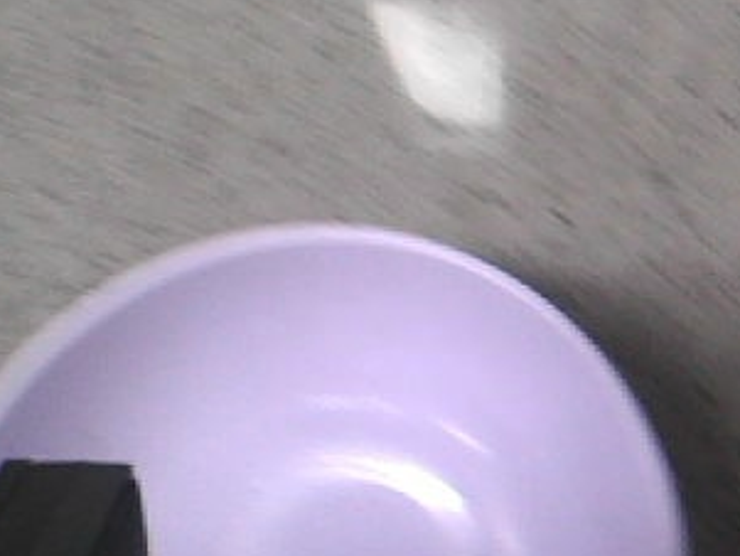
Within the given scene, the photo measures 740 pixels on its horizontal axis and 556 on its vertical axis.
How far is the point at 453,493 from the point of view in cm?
25.1

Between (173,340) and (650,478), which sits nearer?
(650,478)

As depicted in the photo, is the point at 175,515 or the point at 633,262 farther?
the point at 633,262

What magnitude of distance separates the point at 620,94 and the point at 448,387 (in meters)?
0.10

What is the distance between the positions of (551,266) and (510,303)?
5.8cm

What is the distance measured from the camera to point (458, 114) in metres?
0.30

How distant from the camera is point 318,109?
0.30m

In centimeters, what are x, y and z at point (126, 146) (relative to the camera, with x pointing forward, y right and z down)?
(30.8, -6.0, -3.3)

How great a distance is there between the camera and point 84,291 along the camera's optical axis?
0.30 metres

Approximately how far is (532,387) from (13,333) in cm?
13.0

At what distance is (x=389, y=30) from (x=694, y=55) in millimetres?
78

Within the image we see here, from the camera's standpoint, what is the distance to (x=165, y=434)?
258 mm

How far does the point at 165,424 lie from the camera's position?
257 millimetres

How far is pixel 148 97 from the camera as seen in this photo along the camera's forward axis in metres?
0.31

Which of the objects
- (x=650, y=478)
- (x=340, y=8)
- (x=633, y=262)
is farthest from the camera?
(x=340, y=8)

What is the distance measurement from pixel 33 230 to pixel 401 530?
120 millimetres

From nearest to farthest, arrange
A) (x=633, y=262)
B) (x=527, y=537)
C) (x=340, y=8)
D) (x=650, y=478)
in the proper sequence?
(x=650, y=478), (x=527, y=537), (x=633, y=262), (x=340, y=8)

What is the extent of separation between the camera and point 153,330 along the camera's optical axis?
9.62 inches

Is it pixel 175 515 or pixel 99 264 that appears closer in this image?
pixel 175 515

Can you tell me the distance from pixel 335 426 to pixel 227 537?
0.03 meters

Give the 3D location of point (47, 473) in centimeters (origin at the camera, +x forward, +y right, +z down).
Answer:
(10.7, -2.7, 1.6)

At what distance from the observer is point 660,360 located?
27.4 centimetres

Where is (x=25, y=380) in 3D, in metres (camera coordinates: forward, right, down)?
(0.234, -0.063, 0.019)
